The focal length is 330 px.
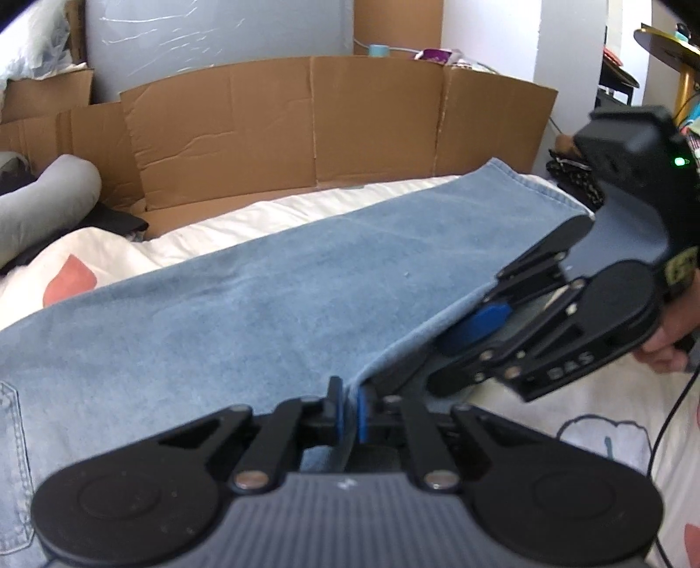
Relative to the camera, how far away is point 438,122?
487 mm

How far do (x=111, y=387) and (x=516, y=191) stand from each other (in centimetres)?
55.7

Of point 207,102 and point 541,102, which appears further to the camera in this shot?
point 541,102

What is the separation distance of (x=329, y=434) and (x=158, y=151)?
1.625 feet

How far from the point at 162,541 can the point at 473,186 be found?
20.14 inches

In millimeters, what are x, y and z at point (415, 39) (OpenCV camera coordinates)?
(156, -642, 549)

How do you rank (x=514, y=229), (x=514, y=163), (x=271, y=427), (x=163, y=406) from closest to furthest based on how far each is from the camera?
(x=271, y=427) < (x=163, y=406) < (x=514, y=229) < (x=514, y=163)

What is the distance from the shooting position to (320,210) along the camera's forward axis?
0.363 metres

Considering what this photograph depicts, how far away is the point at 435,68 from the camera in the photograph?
0.408 metres

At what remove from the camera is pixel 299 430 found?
9.0 cm

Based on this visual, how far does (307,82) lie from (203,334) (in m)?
0.387

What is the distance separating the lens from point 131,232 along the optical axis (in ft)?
1.128

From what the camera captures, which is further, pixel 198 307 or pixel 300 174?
pixel 300 174

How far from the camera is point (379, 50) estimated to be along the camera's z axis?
0.450m

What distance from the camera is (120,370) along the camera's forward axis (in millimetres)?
184

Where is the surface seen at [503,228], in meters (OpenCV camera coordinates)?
(0.187, -0.102, 0.354)

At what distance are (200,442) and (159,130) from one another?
0.485 meters

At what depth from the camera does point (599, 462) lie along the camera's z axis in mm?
53

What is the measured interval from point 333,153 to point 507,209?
28.0cm

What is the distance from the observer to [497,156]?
54.5 centimetres

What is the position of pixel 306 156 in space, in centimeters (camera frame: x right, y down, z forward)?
(-6.7, -24.3, 46.2)

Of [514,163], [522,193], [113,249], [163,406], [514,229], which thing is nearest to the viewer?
[163,406]
